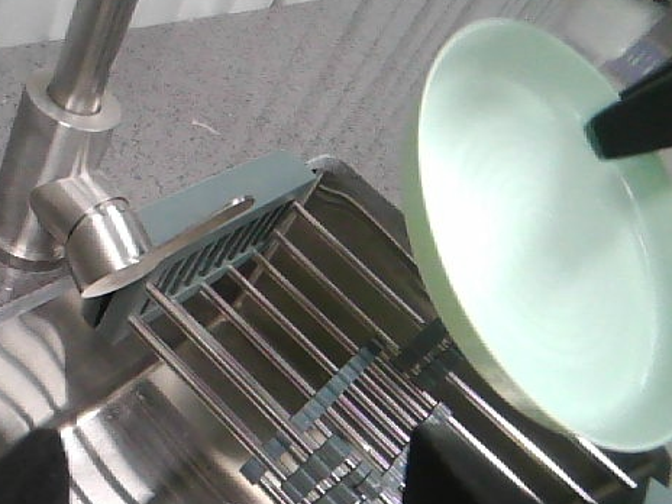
Tell me whether the plain pale mint-green plate near (558, 259) is left or right of the end effector. right
Forward gap along the approach axis between gripper tips and the plain pale mint-green plate near (558, 259)? No need to be exact. Write numbers in words. twenty-three centimetres
